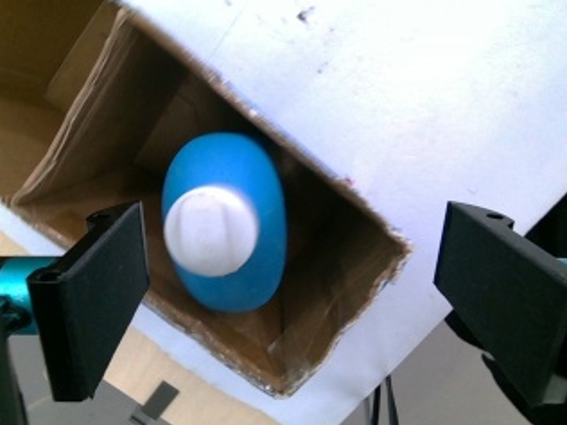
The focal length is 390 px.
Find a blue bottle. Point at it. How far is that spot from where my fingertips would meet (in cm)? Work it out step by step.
Where the fingertips would meet: at (291, 240), depth ≈ 11.4 cm
Blue bottle: at (226, 235), depth ≈ 13.3 cm
Ahead = object depth − fingertip depth = 13.3 − 11.4 = 1.9 cm
Right of the fingertips ≈ -2.0 cm
Down from the fingertips ≈ 0.0 cm
Distance = √(ahead² + right² + down²) = √(1.9² + (-2.0)² + 0.0²) = 2.8 cm
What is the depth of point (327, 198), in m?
0.325
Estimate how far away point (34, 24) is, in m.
0.261
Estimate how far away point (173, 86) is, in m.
0.287
